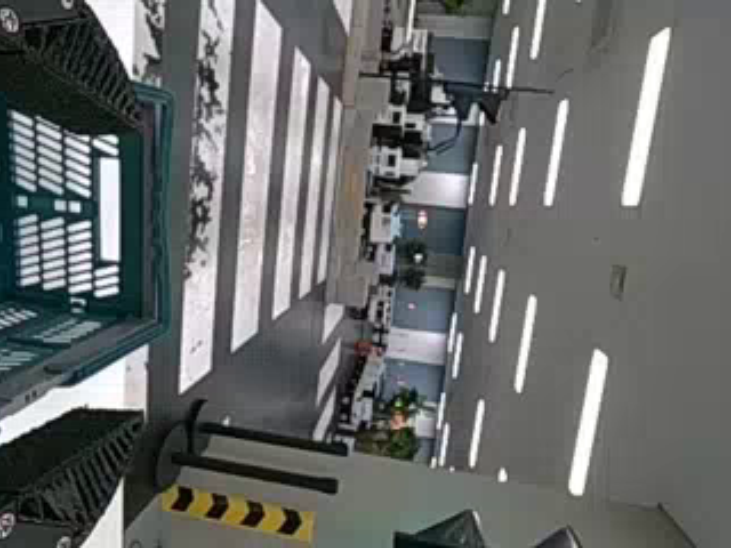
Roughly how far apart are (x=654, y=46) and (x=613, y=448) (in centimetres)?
296.1

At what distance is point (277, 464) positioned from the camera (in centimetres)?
292.5

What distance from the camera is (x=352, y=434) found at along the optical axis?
991.2 cm

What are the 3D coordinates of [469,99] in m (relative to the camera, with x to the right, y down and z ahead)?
(1.267, -2.159, 6.201)

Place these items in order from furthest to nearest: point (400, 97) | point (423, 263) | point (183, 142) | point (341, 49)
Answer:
point (423, 263) > point (400, 97) > point (341, 49) > point (183, 142)

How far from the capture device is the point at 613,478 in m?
3.592

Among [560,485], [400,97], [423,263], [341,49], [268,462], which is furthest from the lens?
[423,263]

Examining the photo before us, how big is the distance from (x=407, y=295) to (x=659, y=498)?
37.507ft

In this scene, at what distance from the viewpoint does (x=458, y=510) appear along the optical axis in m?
2.683

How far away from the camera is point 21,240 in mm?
419

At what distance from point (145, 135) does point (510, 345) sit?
24.444ft

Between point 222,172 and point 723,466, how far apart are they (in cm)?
295.0

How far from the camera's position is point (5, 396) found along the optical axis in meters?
0.270

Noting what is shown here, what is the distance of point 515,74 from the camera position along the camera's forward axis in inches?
380.33

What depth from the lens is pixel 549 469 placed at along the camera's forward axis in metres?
4.987

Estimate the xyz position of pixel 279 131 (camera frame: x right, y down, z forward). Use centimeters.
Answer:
(-65.0, -107.8, 368.8)

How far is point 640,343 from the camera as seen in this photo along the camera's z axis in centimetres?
349.5

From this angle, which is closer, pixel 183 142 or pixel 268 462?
pixel 183 142

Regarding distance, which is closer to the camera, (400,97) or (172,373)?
(172,373)

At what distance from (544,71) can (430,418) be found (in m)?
9.536

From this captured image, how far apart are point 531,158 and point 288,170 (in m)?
4.729

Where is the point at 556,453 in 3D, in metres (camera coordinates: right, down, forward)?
(1.803, 1.710, 4.856)

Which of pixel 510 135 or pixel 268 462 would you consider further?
pixel 510 135
